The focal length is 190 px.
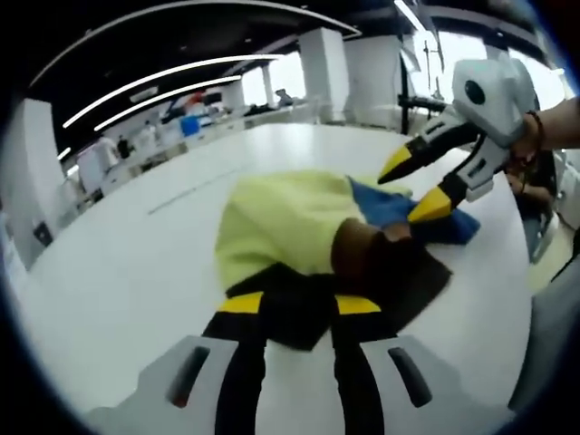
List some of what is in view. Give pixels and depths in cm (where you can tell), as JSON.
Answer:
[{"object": "white counter", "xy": [135, 272]}, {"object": "dark template", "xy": [411, 290], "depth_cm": 12.5}]

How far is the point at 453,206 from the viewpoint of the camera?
0.401 feet

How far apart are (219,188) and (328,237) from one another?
30.2 centimetres

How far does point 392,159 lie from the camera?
0.18 metres

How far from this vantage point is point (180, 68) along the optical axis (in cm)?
306.4

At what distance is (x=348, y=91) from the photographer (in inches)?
144.98

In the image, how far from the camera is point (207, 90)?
5.03 metres

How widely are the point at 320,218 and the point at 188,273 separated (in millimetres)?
157

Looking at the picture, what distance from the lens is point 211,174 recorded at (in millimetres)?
429

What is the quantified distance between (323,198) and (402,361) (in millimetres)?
127

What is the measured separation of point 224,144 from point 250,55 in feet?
17.66

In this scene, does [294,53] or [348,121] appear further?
[294,53]

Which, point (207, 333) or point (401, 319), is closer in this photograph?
point (207, 333)

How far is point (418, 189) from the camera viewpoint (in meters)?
0.25

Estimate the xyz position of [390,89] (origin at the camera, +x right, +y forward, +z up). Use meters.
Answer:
(2.153, 3.398, 2.869)

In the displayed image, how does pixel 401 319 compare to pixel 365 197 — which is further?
pixel 365 197

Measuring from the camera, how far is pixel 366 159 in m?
0.37

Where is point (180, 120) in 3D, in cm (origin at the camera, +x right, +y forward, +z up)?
(-139.1, 180.2, 111.5)
